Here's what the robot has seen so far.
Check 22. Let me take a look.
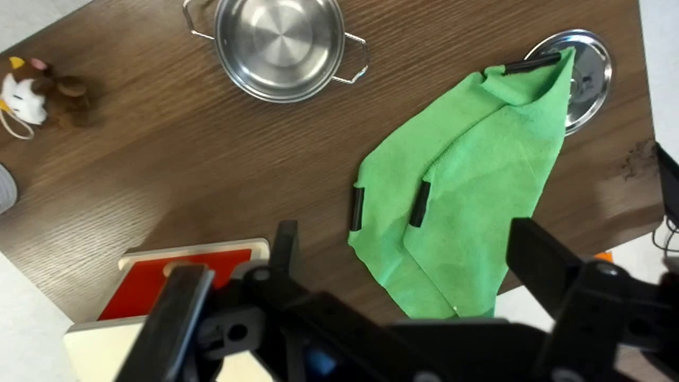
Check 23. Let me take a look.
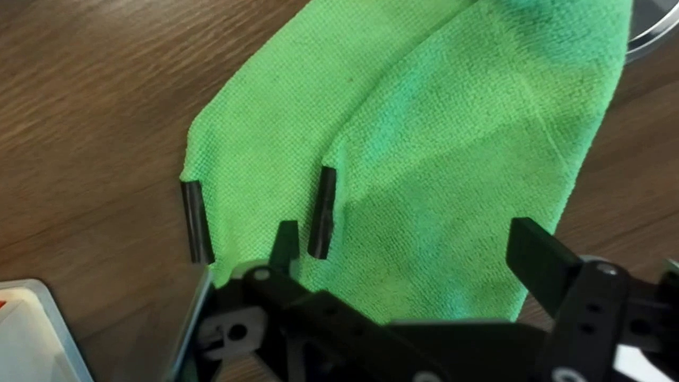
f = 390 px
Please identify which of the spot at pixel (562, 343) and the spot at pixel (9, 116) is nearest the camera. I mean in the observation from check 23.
The spot at pixel (562, 343).

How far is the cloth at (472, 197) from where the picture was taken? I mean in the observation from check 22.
Around 16 inches.

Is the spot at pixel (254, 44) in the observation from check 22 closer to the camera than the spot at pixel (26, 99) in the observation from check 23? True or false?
False.

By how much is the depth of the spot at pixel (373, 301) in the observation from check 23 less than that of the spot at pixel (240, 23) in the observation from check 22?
3 inches.

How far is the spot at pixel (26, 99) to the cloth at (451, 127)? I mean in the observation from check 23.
Around 8 inches.

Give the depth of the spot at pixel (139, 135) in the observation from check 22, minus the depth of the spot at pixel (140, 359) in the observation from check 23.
11 inches.

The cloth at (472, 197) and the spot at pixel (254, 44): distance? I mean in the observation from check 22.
Around 10 inches.

